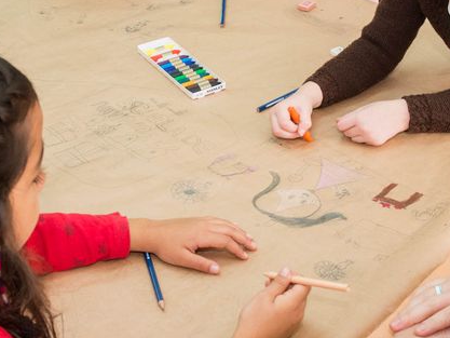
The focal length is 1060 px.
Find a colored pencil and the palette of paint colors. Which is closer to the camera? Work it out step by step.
Colored pencil: at (311, 282), depth ≈ 115.9 cm
Palette of paint colors: at (180, 67), depth ≈ 163.1 cm
Comparison: 115.9 < 163.1
Answer: colored pencil
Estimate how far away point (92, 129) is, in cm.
149.6
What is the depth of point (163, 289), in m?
1.227
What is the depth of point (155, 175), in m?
1.404
